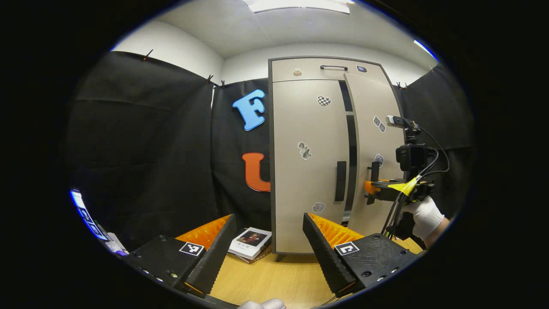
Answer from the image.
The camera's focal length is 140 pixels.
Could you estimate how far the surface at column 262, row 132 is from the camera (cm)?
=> approximately 99.2 cm
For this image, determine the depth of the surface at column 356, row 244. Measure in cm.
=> approximately 6.1 cm
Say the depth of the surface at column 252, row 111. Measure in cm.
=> approximately 101.0 cm
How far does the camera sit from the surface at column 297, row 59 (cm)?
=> approximately 44.6 cm
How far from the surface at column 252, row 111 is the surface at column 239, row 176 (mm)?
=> approximately 582 mm
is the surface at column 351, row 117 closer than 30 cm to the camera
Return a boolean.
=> false
